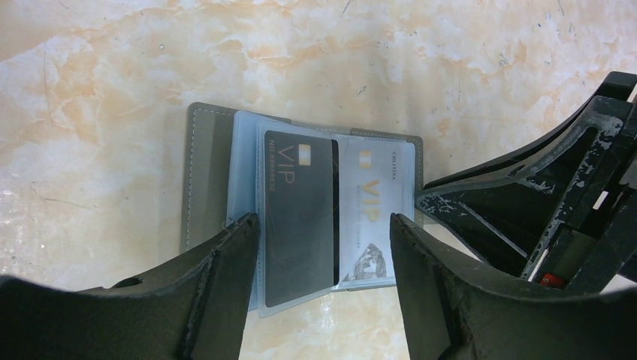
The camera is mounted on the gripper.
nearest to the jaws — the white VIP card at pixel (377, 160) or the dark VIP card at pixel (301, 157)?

The dark VIP card

